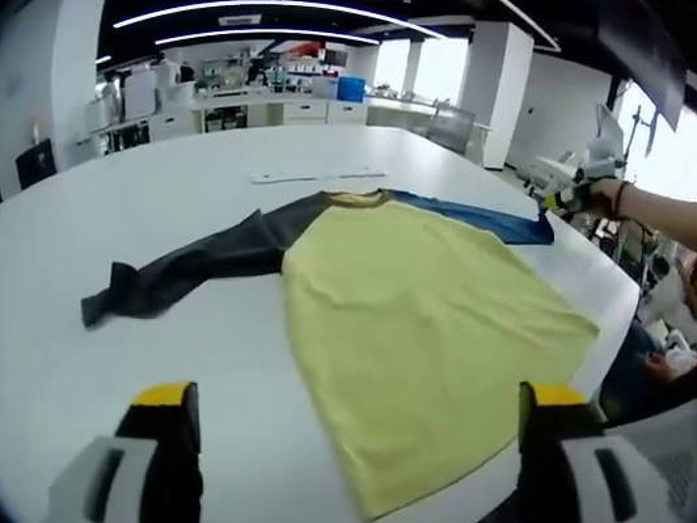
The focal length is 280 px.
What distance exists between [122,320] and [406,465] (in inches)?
11.73

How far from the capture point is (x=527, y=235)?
0.460m

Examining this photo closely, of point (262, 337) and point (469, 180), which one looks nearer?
point (262, 337)

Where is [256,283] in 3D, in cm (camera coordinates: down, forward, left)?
(2.3, 28.7, 10.0)

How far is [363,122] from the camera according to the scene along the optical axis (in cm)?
242.9

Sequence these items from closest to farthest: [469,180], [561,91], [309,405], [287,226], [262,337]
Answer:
[309,405] → [262,337] → [287,226] → [469,180] → [561,91]

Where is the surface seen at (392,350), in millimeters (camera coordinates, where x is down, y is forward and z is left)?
(78, 231, -38)

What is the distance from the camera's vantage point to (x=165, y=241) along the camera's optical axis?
0.331 metres

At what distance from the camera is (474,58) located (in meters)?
3.159

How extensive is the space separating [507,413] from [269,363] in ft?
0.688

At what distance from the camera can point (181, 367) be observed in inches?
7.52

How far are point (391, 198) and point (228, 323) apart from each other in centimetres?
35.0

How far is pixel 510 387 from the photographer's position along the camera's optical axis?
204 mm

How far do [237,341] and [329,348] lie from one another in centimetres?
8.2

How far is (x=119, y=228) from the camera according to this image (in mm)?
350

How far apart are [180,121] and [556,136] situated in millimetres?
4996

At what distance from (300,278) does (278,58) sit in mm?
6226

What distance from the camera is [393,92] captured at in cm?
471.6

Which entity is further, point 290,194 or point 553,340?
point 290,194

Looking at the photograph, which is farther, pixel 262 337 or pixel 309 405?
pixel 262 337

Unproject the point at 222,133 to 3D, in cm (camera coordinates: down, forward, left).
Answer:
(-48.6, 88.4, 47.7)

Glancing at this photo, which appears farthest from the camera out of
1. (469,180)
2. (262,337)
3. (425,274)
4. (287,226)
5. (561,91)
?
(561,91)

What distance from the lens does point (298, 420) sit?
0.572 feet
